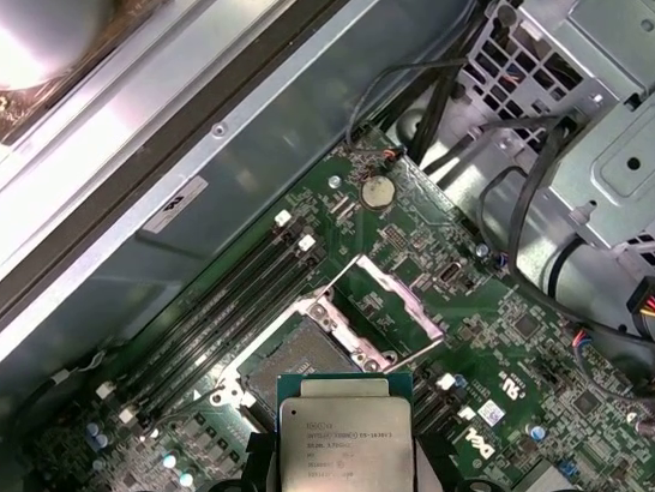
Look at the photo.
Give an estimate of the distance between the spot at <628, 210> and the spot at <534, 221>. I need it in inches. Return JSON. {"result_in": 3.7}
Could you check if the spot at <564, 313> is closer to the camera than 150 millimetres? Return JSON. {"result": false}
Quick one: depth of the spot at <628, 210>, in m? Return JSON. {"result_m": 0.215}
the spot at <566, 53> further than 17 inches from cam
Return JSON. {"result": false}
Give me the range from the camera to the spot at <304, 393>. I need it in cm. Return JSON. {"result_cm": 15.0}
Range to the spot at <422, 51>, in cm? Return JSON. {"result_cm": 29.2}
